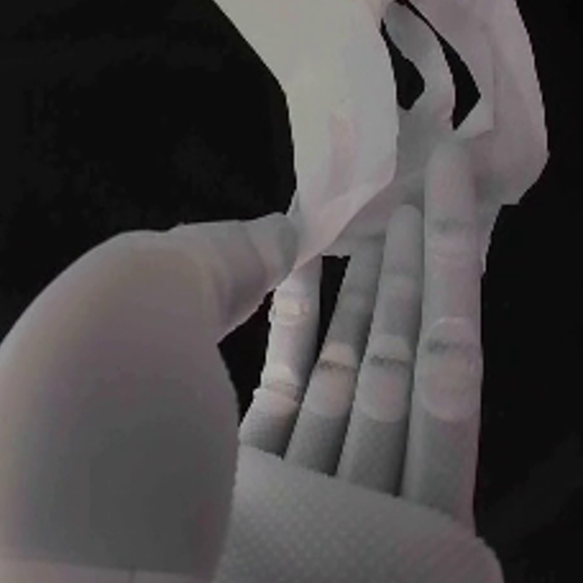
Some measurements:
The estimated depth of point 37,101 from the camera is 20.5 inches.
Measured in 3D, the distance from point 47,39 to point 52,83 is 3.5 inches.
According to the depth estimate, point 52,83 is 20.4 inches from the camera.
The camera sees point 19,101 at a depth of 20.5 inches.
